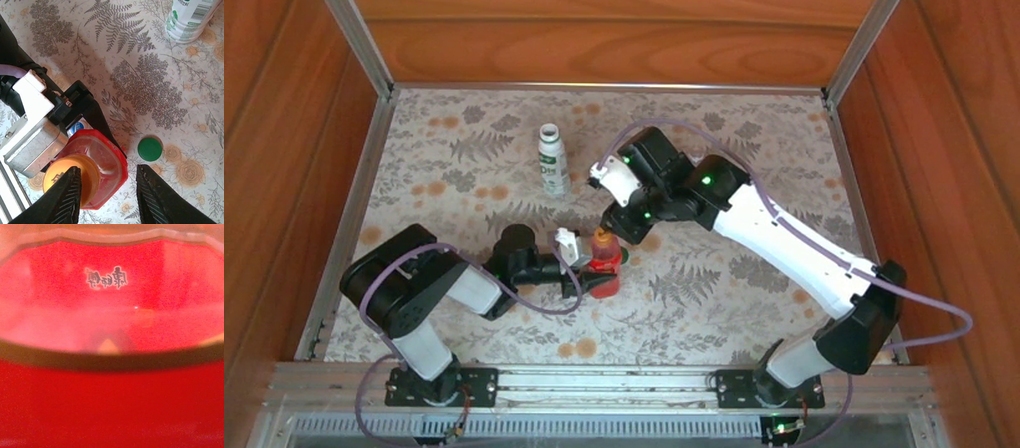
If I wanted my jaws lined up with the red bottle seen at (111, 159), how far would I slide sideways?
0.003 m right
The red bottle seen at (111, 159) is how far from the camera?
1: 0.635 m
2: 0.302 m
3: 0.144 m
3
